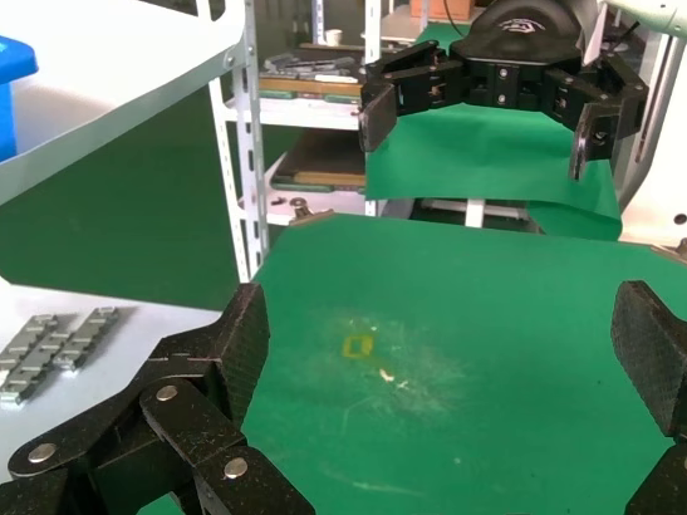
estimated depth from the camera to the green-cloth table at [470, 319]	621 mm
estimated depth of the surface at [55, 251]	2186 mm
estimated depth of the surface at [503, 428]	495 mm
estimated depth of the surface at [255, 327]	147 mm
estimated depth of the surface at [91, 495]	99 mm
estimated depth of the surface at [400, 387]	540 mm
